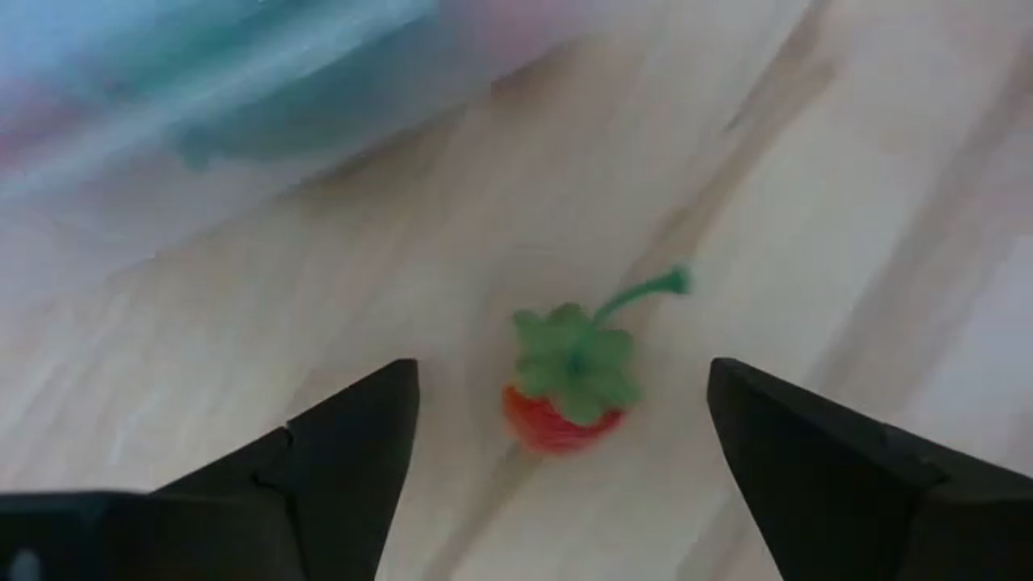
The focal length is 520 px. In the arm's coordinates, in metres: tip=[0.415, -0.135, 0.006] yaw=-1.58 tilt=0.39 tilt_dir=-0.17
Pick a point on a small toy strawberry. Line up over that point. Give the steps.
Small toy strawberry: at (565, 388)
Where the gripper would land: (569, 386)
Error right in the picture ~ -0.001 m
Error up in the picture ~ 0.000 m
Picture right, in the arm's axes = (cos(yaw), sin(yaw)) = (cos(-1.58), sin(-1.58)) = (-0.009, -1.000)
Picture up, in the arm's axes = (-sin(yaw), cos(yaw)) = (1.000, -0.009)
Move = error right * picture right + error up * picture up = -0.001 * (-0.009, -1.000) + 0.000 * (1.000, -0.009) = (0.000, 0.001) m
New position = tip + move = (0.415, -0.135) + (0.000, 0.001) = (0.415, -0.134) m
Length of the move = sqrt(0.000**2 + 0.001**2) = 0.001 m
Lined up already (within 0.02 m)? 0.001 < 0.02, so yes
